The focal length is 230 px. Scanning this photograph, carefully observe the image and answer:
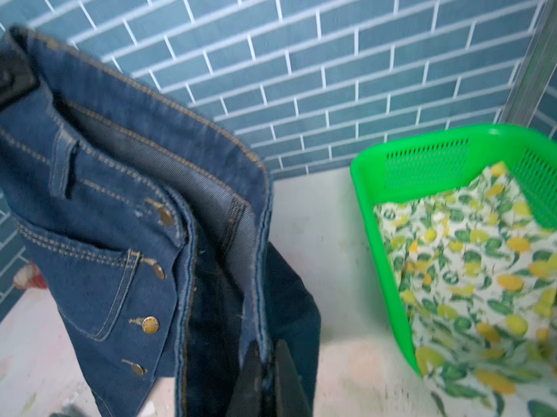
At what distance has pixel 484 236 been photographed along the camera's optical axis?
38.3 cm

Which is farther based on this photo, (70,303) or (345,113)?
(345,113)

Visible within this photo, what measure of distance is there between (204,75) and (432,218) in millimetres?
505

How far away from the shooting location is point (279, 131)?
563 millimetres

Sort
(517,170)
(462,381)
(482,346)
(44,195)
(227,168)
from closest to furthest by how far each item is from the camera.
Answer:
(227,168) < (44,195) < (462,381) < (482,346) < (517,170)

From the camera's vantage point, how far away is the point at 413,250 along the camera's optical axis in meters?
0.401

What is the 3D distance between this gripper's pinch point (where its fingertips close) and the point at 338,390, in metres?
0.269

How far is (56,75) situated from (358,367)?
397 millimetres

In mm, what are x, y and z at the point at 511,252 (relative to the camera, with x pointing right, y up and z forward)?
(329, -59, 354)

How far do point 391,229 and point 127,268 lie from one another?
1.297 ft

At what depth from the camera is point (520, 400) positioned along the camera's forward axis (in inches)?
7.01

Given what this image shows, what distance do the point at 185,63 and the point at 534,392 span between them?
0.624 meters

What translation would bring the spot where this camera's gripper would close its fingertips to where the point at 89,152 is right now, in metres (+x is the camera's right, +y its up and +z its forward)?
(-0.110, 0.085, 0.046)

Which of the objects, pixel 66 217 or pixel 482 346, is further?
pixel 482 346

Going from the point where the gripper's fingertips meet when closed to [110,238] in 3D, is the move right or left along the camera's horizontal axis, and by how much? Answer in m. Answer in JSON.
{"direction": "left", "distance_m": 0.123}

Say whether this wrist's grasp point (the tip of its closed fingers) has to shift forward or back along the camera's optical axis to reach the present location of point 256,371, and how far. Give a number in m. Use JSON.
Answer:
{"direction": "back", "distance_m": 0.020}

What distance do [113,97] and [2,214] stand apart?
78.4cm

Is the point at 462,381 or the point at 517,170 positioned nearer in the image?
the point at 462,381

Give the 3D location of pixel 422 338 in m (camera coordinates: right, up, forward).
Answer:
(0.141, -0.121, 0.238)

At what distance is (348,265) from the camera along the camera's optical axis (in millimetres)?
409

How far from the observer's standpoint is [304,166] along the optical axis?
2.059 ft

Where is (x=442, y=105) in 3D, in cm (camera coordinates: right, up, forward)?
(34.1, 20.2, 52.2)

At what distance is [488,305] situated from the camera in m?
0.325

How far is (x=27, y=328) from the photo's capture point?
18.83 inches

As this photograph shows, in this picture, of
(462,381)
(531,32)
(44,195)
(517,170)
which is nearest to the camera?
(44,195)

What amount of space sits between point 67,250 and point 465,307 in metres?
0.453

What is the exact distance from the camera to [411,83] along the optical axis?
494 mm
